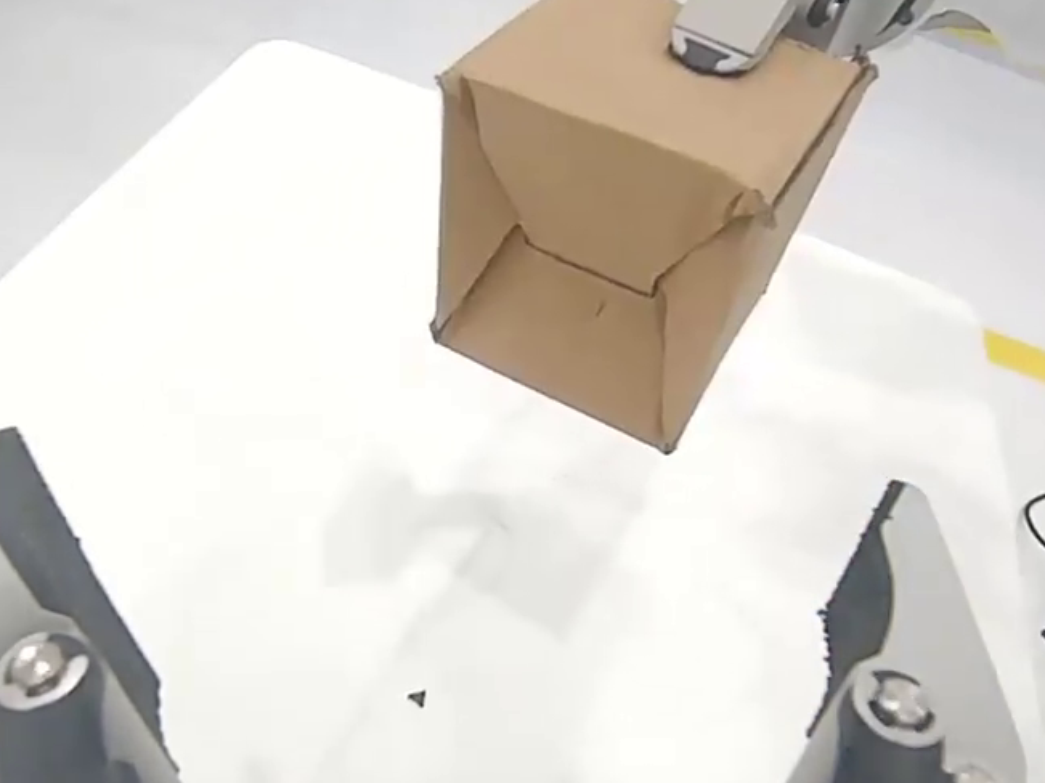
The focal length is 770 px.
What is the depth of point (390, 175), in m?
0.525
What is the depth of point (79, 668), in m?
0.076
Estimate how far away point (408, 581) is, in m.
0.355
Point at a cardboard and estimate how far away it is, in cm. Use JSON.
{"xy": [625, 201], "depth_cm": 17.2}
